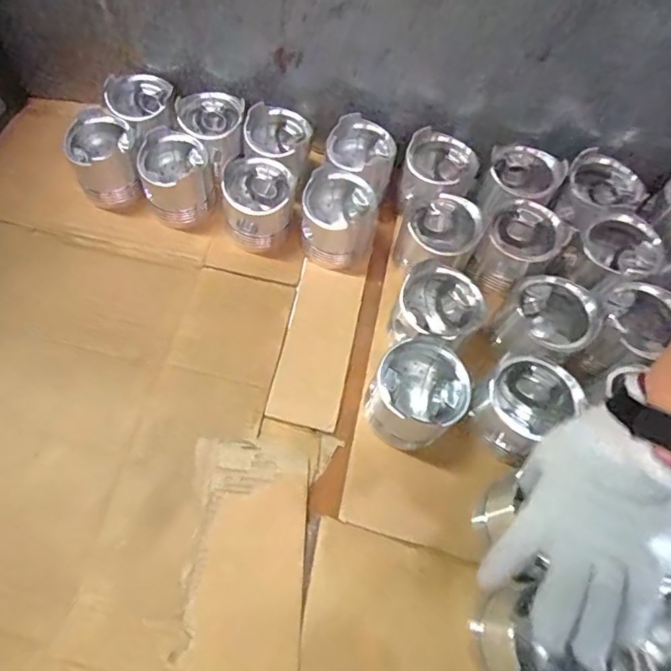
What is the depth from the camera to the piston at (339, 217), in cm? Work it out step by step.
Edges: (336, 168), (336, 271)
Real size across the view ≈ 12.2 cm
Size in pixels = 271 − 168 = 103 px
Focal length ≈ 510 px
Depth = focal length × real size / size in pixels = 510 × 12.2 / 103 = 60.4 cm
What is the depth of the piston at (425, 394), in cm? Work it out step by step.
Edges: (416, 338), (416, 450)
Real size across the view ≈ 10.9 cm
Size in pixels = 450 − 338 = 112 px
Depth = focal length × real size / size in pixels = 510 × 10.9 / 112 = 49.6 cm
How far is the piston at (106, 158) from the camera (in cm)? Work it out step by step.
Edges: (101, 107), (101, 208)
Real size across the view ≈ 12.7 cm
Size in pixels = 208 − 107 = 101 px
Depth = focal length × real size / size in pixels = 510 × 12.7 / 101 = 64.1 cm
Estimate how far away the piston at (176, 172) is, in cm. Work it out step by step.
Edges: (176, 130), (176, 229)
Real size across the view ≈ 12.4 cm
Size in pixels = 229 − 130 = 99 px
Depth = focal length × real size / size in pixels = 510 × 12.4 / 99 = 63.9 cm
